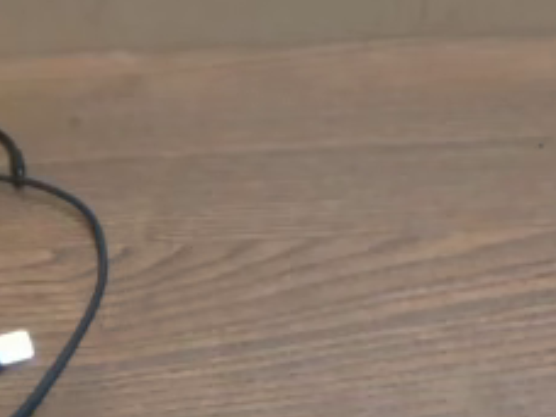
* **the point at 442,345 depth:** 13.7 in
* **camera-to-point at 254,306 distance:** 14.5 in
* **depth reading for the point at 398,357:** 13.5 in
* **camera depth of the point at 106,264:** 15.4 in
* **d_depth(the point at 435,35, the point at 179,323):** 10.6 in
* **the point at 449,208 → the point at 442,345 length:** 4.1 in
* **the point at 449,208 depth estimate:** 17.0 in
